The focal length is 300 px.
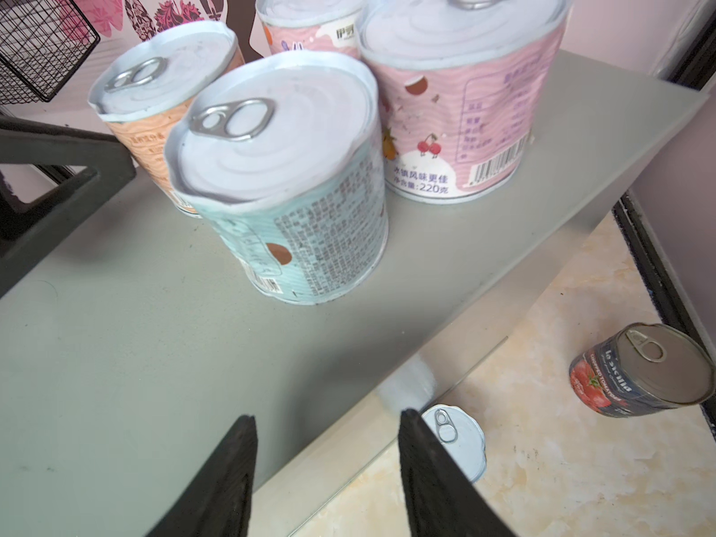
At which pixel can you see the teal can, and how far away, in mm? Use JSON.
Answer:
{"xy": [280, 186], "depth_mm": 81}

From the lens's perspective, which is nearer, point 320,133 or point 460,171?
point 320,133

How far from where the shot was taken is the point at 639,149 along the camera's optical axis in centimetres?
14.6

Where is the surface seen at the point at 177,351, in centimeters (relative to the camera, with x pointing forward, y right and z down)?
(12.7, -8.1, 3.4)

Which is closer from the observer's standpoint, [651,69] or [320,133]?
[320,133]

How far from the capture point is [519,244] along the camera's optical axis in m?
0.132

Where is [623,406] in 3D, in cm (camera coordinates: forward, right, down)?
(36.5, 28.3, 13.8)

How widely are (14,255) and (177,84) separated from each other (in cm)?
9.4

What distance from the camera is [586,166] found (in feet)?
0.477

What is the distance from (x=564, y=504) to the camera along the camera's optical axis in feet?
1.217

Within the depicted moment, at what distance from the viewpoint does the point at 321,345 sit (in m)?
0.122

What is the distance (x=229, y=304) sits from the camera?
13.6 cm

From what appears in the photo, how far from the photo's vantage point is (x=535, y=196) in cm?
14.2

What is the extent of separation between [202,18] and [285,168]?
1.714 ft

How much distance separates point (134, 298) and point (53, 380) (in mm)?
47

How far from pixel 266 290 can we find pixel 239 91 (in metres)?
0.076

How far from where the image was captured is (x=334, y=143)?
8.6 cm

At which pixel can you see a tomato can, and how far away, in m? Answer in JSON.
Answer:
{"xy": [638, 372], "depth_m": 0.329}

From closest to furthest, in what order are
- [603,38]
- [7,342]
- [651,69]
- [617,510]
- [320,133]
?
[320,133], [7,342], [617,510], [603,38], [651,69]
